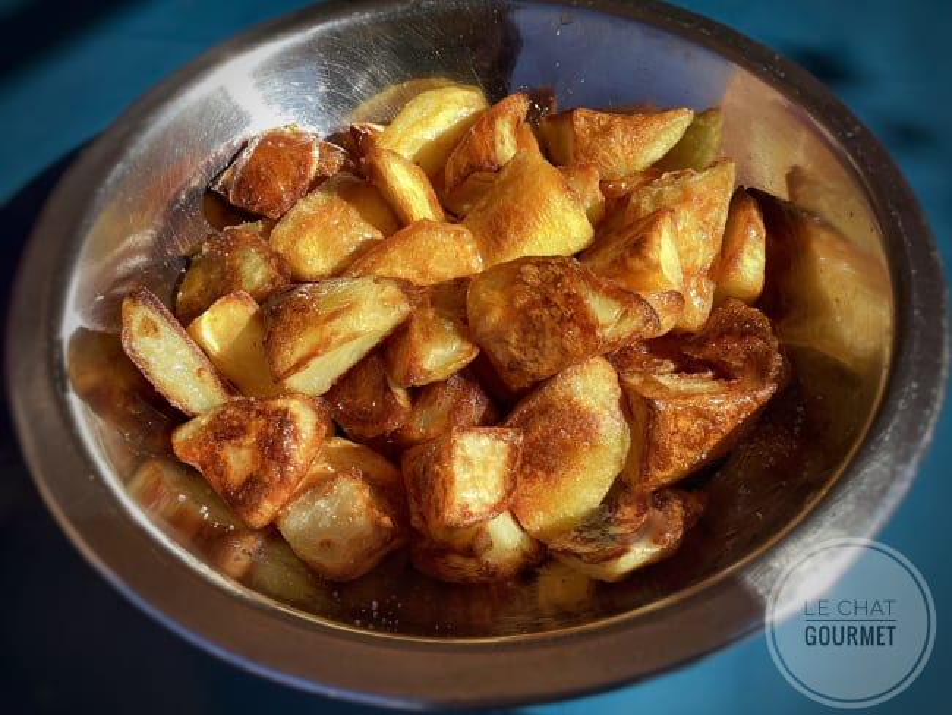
What's the depth to the golden brown potato at (551, 317), in inches? Number only.
Answer: 13.7
0.5 inches: is the golden brown potato at (551, 317) wider than that?
Answer: yes
How long is the golden brown potato at (551, 317) please, in inches? Number only.
Answer: 1.9
